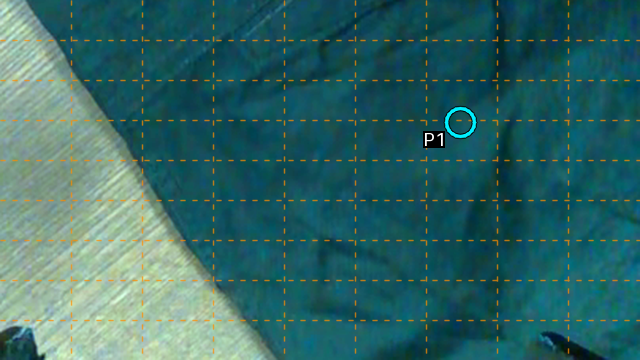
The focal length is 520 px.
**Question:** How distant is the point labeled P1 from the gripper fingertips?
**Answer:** 17.2 centimeters

